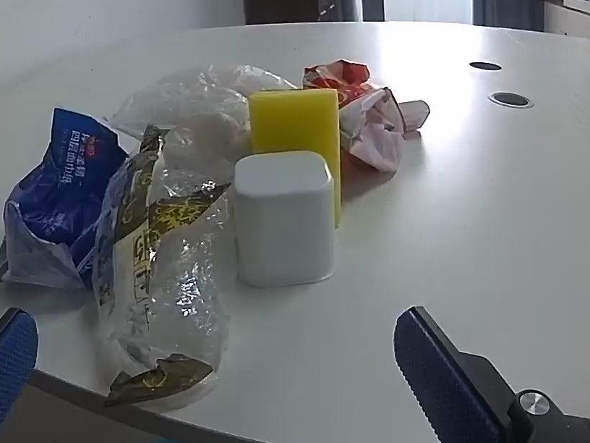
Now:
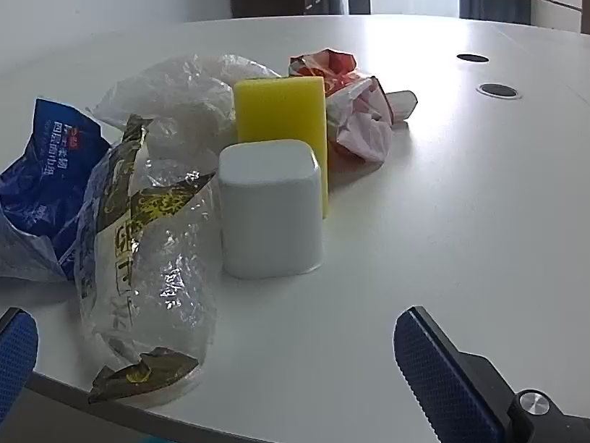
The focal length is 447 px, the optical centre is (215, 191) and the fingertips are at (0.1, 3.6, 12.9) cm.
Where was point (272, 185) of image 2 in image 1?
[286, 196]
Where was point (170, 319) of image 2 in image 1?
[185, 326]
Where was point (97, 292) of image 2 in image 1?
[115, 300]
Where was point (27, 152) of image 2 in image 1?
[45, 160]
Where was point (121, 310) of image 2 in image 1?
[139, 317]
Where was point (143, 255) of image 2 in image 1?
[160, 263]
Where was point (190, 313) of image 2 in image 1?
[205, 321]
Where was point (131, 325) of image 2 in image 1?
[148, 331]
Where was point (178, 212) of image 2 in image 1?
[194, 222]
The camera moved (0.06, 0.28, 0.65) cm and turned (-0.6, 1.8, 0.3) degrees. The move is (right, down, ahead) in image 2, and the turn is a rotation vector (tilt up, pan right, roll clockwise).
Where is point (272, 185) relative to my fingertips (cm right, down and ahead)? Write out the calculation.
In image 1: (286, 196)
Lens distortion: small
Corrected for the turn = (286, 196) rotated by (0.6, -1.8, -0.3) degrees = (272, 191)
Shift in y = 191 − 185 = 6 px, too small to triangulate
Depth ≈ 21.8 cm
Right of the camera = (x − centre x) × depth / focal length = (272 − 215) × 21.8 / 447 = 2.8 cm
Down from the camera = (y − centre y) × depth / focal length = (185 − 191) × 21.8 / 447 = -0.3 cm
Offset = (right, down, depth) − fingertips = (2.8, -0.3, 21.8) − (0.1, 3.6, 12.9) = (2.7, -3.9, 8.9) cm
Is that point where the fingertips would close? no
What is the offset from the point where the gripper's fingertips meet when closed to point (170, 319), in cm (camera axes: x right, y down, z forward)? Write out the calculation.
In image 1: (185, 326)
Lens distortion: small
Corrected for the turn = (185, 326) rotated by (0.6, -1.8, -0.3) degrees = (172, 321)
Shift in x = 172 − 170 = 2 px, too small to triangulate
Depth ≈ 19.4 cm
Right of the camera ≈ -2.0 cm
Down from the camera ≈ 5.8 cm
Offset = (right, down, depth) − fingertips = (-2.0, 5.8, 19.4) − (0.1, 3.6, 12.9) = (-2.1, 2.2, 6.5) cm
Is that point where the fingertips would close? no
